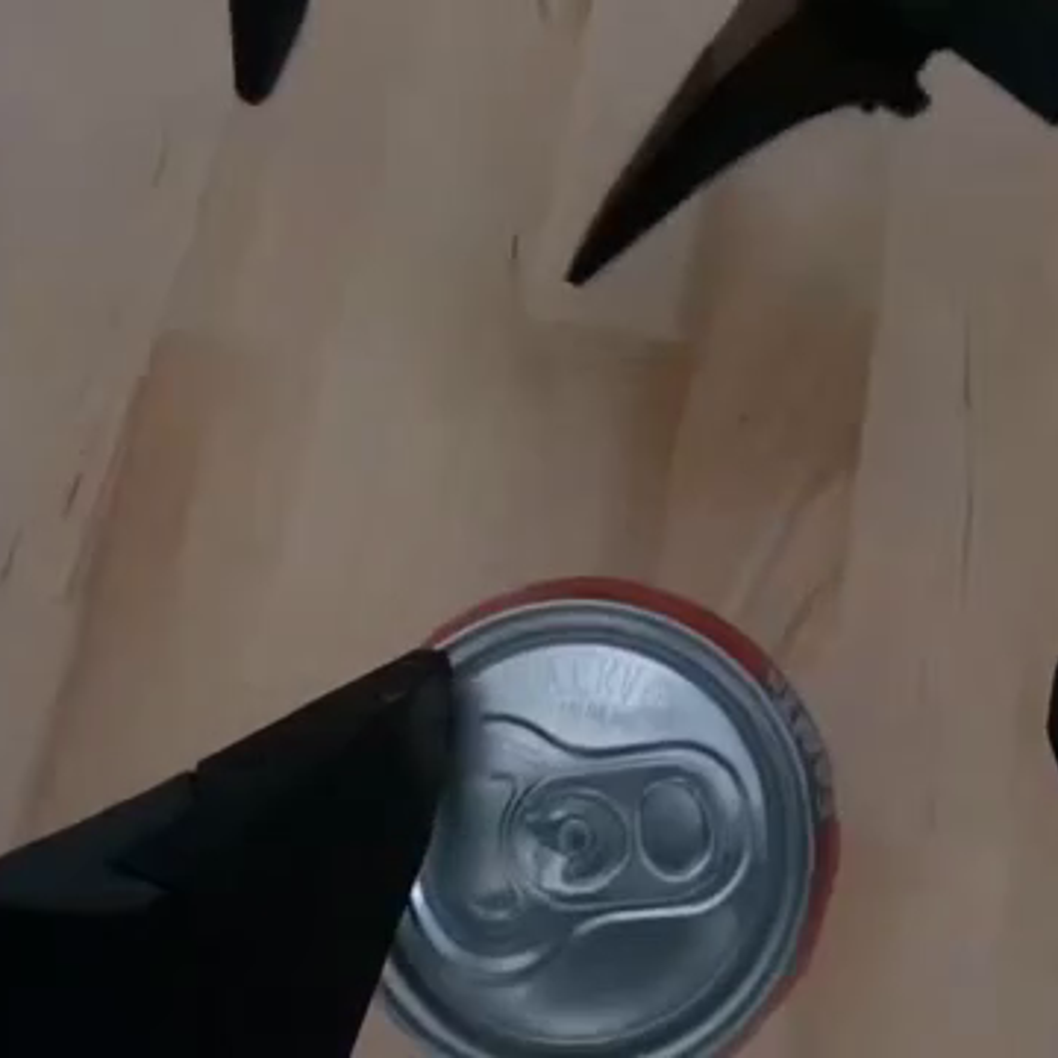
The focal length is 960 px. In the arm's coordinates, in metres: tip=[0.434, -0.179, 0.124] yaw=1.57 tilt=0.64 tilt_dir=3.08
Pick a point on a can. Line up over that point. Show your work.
Can: at (612, 921)
Where the gripper would land: (758, 706)
Offset right in the picture: about -0.017 m
Offset up in the picture: about -0.023 m
Picture right, in the arm's axes = (cos(yaw), sin(yaw)) = (cos(1.57), sin(1.57)) = (0.001, 1.000)
Picture up, in the arm's axes = (-sin(yaw), cos(yaw)) = (-1.000, 0.001)
Move = offset right * picture right + offset up * picture up = -0.017 * (0.001, 1.000) + (-0.023) * (-1.000, 0.001) = (0.023, -0.017) m
New position = tip + move = (0.434, -0.179) + (0.023, -0.017) = (0.457, -0.196) m
Length of the move = sqrt(0.023^2 + (-0.017)^2) = 0.029 m
Already lined up (within 0.02 m)? 0.029 >= 0.02, so no
